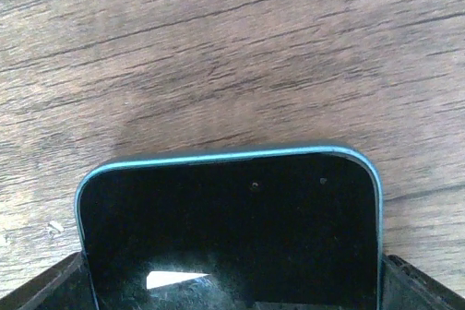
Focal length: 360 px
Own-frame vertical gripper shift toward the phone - Up
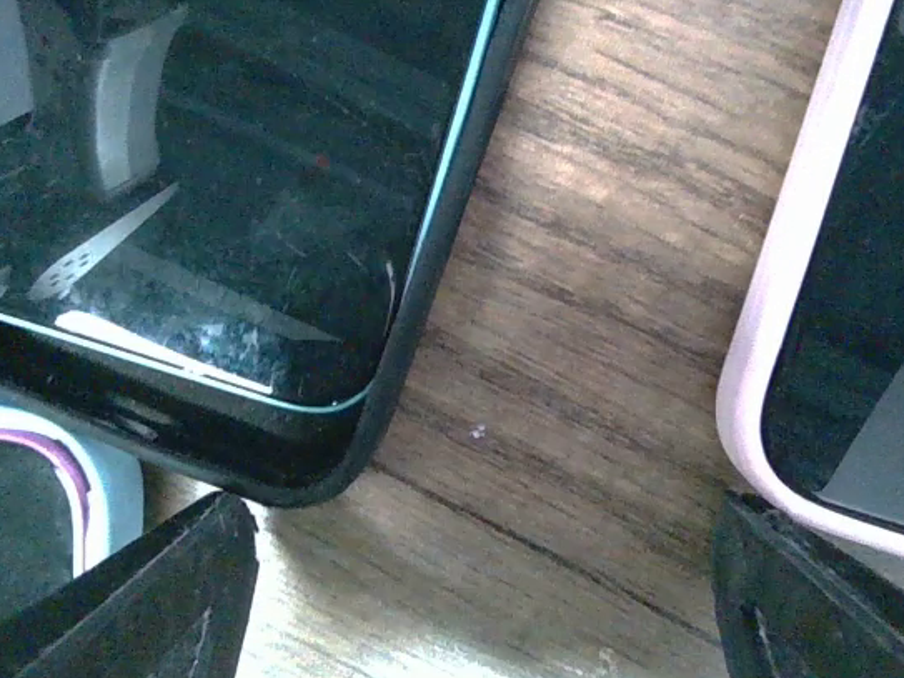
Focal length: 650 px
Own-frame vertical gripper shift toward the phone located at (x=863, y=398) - Up
